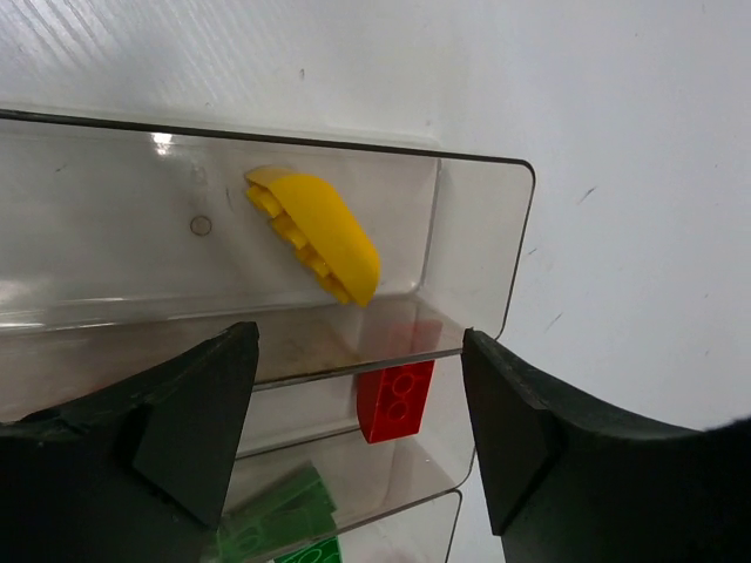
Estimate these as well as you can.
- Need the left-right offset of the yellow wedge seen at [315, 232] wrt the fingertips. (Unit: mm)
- 17 mm left.
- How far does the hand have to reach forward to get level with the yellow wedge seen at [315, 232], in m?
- About 0.041 m.
